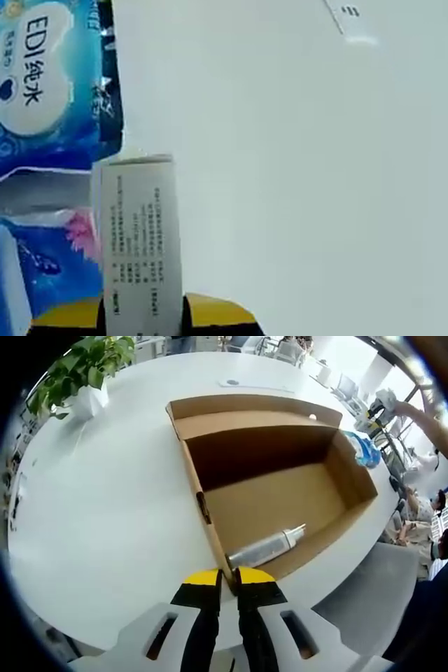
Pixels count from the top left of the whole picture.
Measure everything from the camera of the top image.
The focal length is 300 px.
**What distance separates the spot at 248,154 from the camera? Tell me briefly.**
Roughly 22.5 cm.

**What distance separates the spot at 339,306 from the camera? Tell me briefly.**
Roughly 22.2 cm.

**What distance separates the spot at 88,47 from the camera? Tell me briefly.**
Roughly 17.0 cm.

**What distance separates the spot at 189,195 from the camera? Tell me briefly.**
Roughly 20.9 cm.

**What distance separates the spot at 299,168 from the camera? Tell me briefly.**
Roughly 23.3 cm.

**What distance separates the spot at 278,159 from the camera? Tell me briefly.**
Roughly 23.0 cm.

